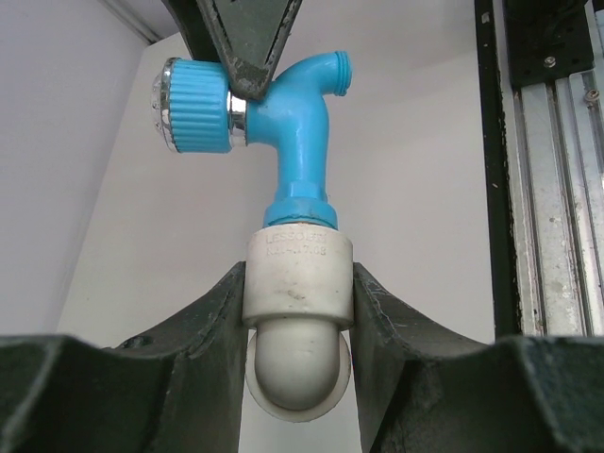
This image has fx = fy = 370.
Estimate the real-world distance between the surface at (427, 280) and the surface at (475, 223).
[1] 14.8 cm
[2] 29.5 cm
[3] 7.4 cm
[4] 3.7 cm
3
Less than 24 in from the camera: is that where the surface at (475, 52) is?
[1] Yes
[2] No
1
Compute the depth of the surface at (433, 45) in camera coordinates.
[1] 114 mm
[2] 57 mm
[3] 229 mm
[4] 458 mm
4
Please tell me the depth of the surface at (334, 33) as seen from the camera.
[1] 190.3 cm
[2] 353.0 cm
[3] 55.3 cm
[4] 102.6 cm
3
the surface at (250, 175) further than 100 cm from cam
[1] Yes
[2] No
2
